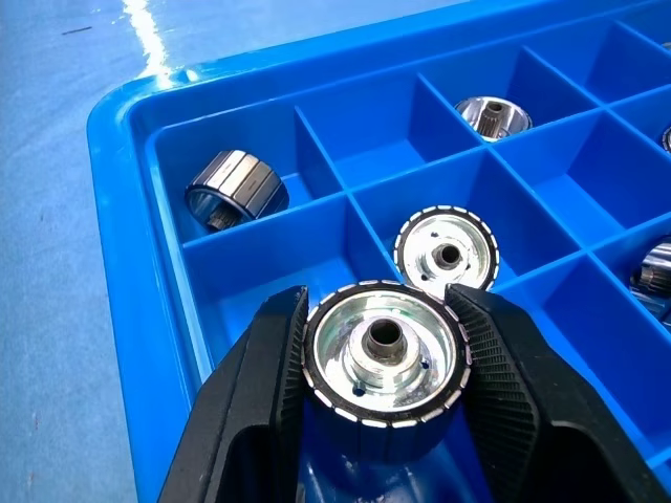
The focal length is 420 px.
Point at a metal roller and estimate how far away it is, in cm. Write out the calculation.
Location: (236, 191)
Endpoints: (186, 203), (275, 173)
Span in pixels = sqrt((275 - 186)**2 + (203 - 173)**2) = 94 px
Actual span ~ 3.4 cm
Depth = focal length * actual span / span in pixels = 420 * 3.4 / 94 = 15.2 cm
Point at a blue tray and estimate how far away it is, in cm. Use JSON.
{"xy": [348, 112], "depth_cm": 17.1}
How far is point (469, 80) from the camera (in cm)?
18.3
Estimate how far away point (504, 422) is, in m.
0.069
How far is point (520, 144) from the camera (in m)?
0.155
